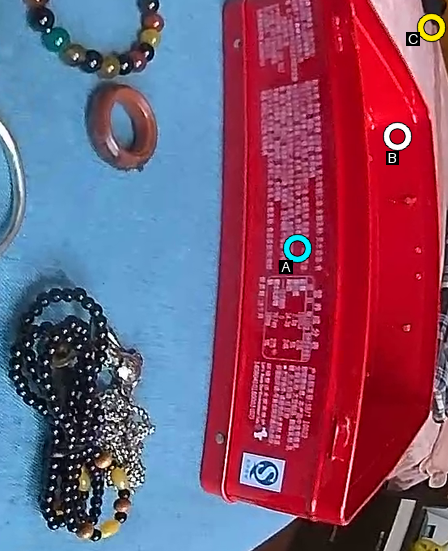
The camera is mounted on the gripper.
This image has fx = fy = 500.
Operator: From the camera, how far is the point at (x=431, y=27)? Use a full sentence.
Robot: From where the picture was taken, the point at (x=431, y=27) is about 66.3 inches away.
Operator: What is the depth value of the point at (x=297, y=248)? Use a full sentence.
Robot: The camera depth at the point at (x=297, y=248) is 7.7 inches.
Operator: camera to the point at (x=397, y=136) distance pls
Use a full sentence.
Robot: In this image, the depth of the point at (x=397, y=136) is roughly 15.1 inches.
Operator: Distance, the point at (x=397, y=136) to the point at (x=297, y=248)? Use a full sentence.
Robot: From the point at (x=397, y=136) to the point at (x=297, y=248) it is 9.6 inches.
